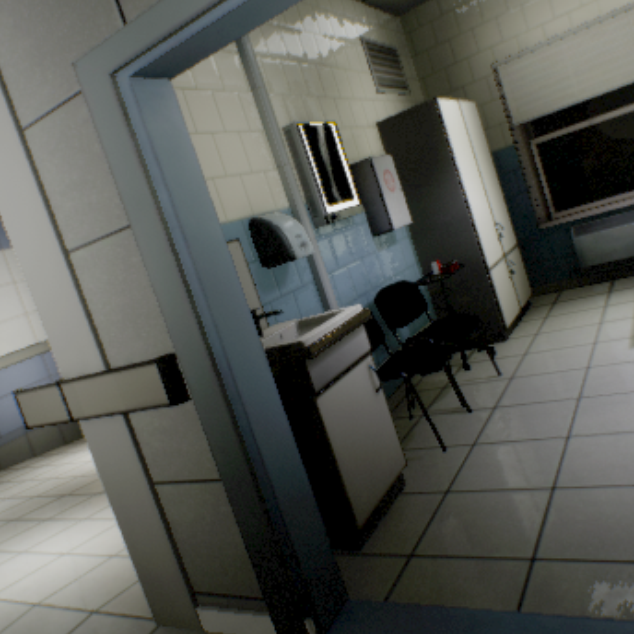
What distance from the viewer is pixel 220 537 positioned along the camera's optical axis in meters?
2.29

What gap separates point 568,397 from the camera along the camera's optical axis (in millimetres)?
3542

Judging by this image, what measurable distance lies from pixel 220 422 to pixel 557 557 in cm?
132

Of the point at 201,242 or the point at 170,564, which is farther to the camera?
the point at 170,564

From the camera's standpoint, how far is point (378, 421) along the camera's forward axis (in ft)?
9.70

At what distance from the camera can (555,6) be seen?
5.50 m

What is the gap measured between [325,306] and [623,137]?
3823 mm

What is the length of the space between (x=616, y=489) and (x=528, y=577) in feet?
2.08

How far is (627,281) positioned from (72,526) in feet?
17.5

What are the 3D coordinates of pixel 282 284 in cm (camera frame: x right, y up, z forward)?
(-21, 20, 351)

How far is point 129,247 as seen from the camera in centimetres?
209

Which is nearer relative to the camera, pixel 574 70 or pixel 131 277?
pixel 131 277

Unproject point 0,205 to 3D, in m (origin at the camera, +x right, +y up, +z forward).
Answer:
(-1.28, 0.46, 2.35)

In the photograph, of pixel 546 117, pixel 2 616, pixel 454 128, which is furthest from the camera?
pixel 546 117

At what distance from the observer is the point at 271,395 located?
2.17m

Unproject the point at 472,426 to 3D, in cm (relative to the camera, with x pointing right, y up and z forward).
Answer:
(93, -65, 358)

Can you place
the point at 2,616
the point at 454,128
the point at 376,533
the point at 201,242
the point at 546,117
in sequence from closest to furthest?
the point at 201,242
the point at 376,533
the point at 2,616
the point at 454,128
the point at 546,117

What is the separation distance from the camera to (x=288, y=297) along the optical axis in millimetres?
3531

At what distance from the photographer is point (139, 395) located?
2.21 metres

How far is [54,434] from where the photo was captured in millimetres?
8709

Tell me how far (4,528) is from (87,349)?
11.4 ft

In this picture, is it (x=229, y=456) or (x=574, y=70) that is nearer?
(x=229, y=456)

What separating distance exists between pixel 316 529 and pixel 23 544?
3.11 m
